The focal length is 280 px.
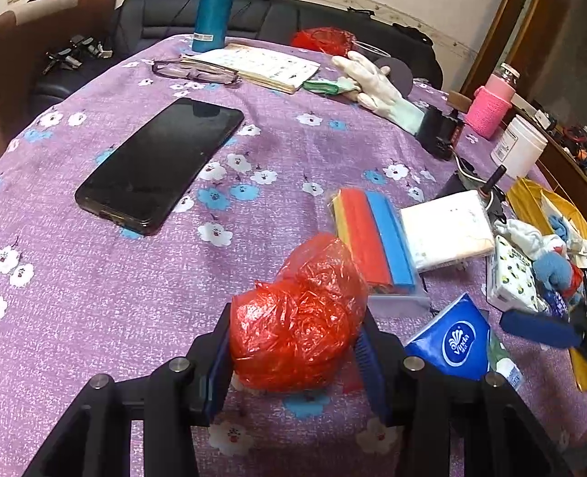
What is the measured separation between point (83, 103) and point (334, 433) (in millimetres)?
380

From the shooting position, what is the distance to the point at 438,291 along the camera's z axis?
18.7 centimetres

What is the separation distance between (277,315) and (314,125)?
0.823 feet

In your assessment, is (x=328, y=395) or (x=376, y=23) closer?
(x=328, y=395)

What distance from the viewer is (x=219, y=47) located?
1.408 feet

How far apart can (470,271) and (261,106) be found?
0.28 metres

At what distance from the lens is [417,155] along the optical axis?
0.997 feet

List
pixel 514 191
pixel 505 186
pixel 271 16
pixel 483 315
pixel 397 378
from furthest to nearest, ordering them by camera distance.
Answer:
1. pixel 271 16
2. pixel 505 186
3. pixel 514 191
4. pixel 483 315
5. pixel 397 378

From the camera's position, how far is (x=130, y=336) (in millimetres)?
118

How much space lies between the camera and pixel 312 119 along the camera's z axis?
0.990 feet

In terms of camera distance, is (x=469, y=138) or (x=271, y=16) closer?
(x=469, y=138)

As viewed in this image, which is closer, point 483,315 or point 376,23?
point 483,315

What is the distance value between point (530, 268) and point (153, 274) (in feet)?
1.03

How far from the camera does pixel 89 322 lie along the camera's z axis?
0.11 metres

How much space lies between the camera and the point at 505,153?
39.3 cm

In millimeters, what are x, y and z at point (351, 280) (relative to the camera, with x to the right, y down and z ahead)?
(23, 17, 109)

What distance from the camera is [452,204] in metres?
0.18

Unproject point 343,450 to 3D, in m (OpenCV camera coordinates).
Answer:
(0.024, 0.103, 0.107)

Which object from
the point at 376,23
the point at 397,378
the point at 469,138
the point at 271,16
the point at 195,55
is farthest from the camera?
the point at 376,23

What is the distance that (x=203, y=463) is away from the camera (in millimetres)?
89

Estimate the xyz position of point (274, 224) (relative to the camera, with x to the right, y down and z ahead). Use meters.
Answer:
(-0.013, -0.009, 0.190)

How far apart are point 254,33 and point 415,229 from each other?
1.38m

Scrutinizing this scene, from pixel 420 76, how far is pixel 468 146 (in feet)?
3.93
